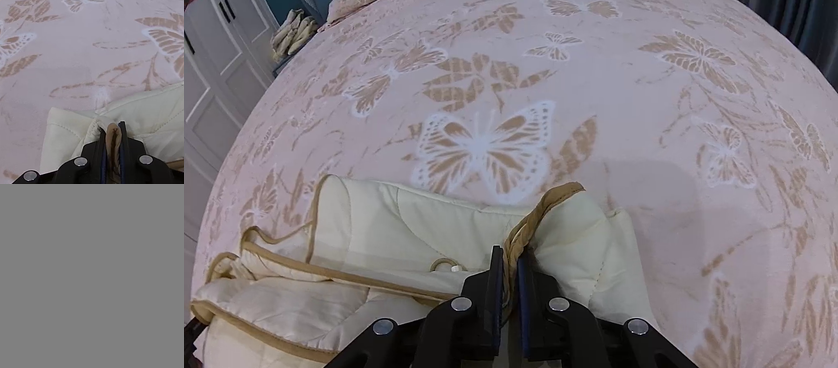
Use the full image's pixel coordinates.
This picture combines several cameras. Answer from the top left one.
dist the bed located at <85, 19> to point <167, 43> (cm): 11.1
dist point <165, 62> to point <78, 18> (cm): 12.8
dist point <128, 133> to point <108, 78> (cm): 5.6
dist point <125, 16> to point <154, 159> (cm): 19.0
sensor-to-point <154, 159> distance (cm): 7.6
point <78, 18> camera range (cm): 21.0
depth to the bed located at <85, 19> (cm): 20.7
